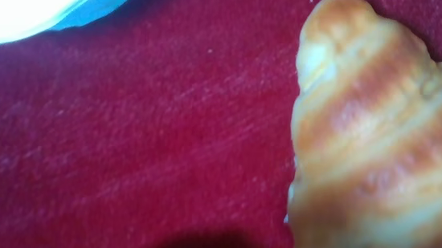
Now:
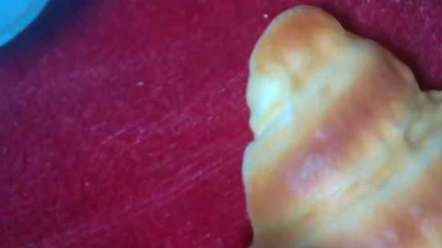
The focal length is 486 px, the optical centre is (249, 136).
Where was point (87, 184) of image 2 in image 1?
[161, 132]
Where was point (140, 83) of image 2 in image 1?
[209, 51]
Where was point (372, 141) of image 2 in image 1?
[396, 91]
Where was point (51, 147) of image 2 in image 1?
[136, 100]
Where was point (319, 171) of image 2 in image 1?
[356, 112]
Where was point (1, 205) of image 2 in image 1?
[91, 147]
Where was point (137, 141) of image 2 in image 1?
[203, 99]
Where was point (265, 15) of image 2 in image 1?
[311, 0]
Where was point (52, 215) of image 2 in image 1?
[132, 156]
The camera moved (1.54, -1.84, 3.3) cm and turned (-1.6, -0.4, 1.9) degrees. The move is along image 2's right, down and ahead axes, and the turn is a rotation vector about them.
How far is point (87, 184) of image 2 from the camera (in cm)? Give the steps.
In image 1: (161, 132)
Lens distortion: small
Corrected for the turn = (161, 132) rotated by (1.6, 0.4, -1.9) degrees = (164, 121)
Parallax in x = 164 - 87 = 77 px
Pixels from centre = 164 - 249 = -85 px
Depth = (focal length × move right - pixels from centre × move ahead) / parallax = (486 × 1.54 - (-85) × 3.3) / 77 = (748.44 - (-280.5)) / 77 = 1028.94 / 77 = 13.4 cm
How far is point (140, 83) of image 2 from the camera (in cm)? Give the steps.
In image 1: (209, 51)
Lens distortion: small
Corrected for the turn = (209, 51) rotated by (1.6, 0.4, -1.9) degrees = (209, 38)
Parallax in x = 209 - 140 = 69 px
Pixels from centre = 209 - 249 = -40 px
Depth = (focal length × move right - pixels from centre × move ahead) / parallax = (486 × 1.54 - (-40) × 3.3) / 69 = (748.44 - (-132)) / 69 = 880.44 / 69 = 12.8 cm
